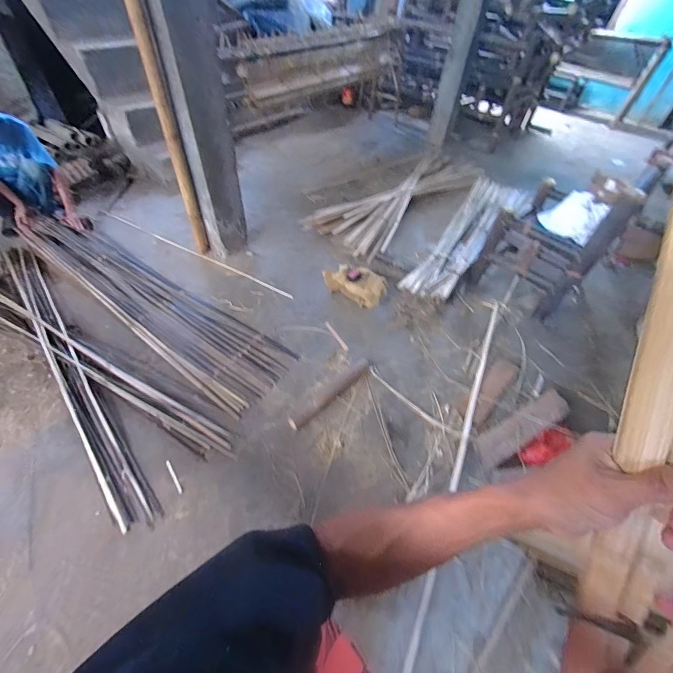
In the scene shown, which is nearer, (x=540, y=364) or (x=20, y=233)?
(x=540, y=364)

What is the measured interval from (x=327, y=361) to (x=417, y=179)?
5.657 ft

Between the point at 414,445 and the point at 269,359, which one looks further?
the point at 269,359

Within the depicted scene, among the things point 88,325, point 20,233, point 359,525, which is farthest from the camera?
point 20,233

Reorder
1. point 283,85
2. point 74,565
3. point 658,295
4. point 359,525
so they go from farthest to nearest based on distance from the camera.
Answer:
point 283,85
point 74,565
point 359,525
point 658,295

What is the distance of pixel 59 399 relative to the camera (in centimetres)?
137.2

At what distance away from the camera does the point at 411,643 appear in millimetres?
955

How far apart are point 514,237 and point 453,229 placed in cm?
54.2

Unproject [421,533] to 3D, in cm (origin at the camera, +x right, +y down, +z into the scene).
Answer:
(7.2, 16.8, 27.4)

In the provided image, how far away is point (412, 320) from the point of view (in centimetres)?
177.6

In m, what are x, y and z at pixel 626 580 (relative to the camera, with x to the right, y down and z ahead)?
(0.224, 0.188, 0.248)

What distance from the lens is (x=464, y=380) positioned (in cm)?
151.4

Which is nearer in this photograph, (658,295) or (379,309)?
(658,295)

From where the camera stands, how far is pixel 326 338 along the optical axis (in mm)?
1665

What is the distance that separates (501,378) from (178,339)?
161.3cm

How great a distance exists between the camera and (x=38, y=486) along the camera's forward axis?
1.137 meters

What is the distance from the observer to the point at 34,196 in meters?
1.995

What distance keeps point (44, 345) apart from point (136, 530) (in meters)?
0.940

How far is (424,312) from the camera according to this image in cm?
175.7

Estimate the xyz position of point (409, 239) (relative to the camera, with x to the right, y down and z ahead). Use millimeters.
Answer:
(496, -660, 2185)

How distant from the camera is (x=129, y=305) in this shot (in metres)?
1.696

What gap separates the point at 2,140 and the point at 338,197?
6.470ft

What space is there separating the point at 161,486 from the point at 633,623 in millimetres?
1319
